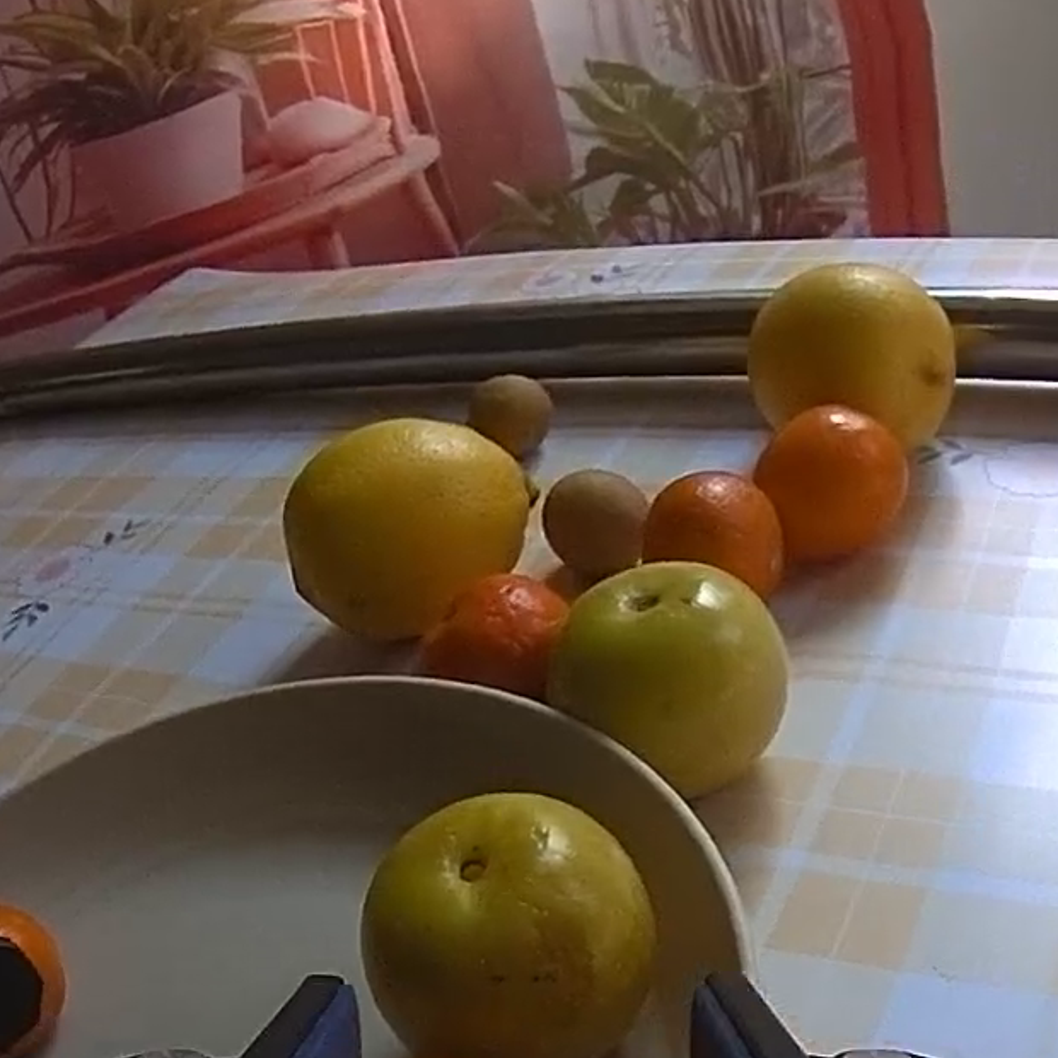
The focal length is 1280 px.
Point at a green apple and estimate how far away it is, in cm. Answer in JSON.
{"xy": [673, 661], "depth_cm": 23.8}
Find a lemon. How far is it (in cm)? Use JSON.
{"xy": [398, 516], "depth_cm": 30.2}
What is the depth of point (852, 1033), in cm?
20.5
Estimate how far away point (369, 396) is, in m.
0.469
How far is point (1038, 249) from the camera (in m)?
0.446
